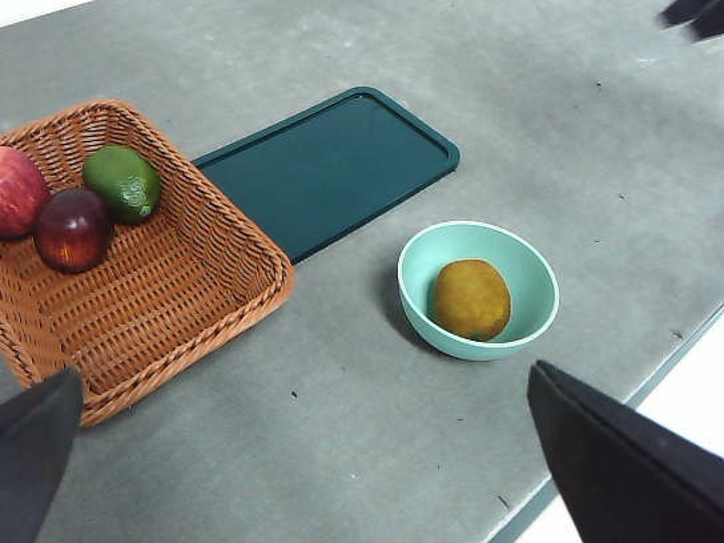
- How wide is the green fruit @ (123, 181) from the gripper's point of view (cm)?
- 4.9 cm
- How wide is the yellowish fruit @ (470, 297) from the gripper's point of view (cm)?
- 5.9 cm
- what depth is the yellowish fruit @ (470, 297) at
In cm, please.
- Looks like 46.0 cm.
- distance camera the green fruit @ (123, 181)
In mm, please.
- 506 mm or so.
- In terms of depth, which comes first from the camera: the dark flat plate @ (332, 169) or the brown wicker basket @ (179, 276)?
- the brown wicker basket
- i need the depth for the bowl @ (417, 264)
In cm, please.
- It's roughly 49.6 cm from the lens.
